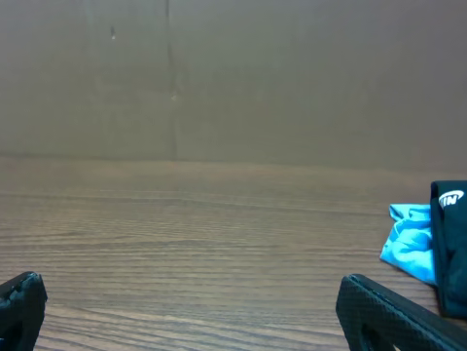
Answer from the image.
the white logo offset from the jaw tips along pointing direction (mm) ... 239
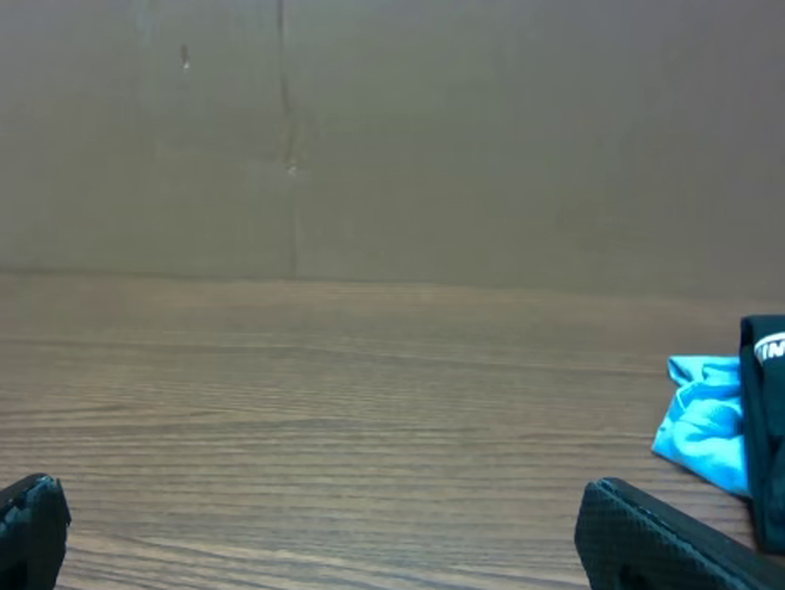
the white logo offset from the jaw tips along pointing direction (mm) ... 239
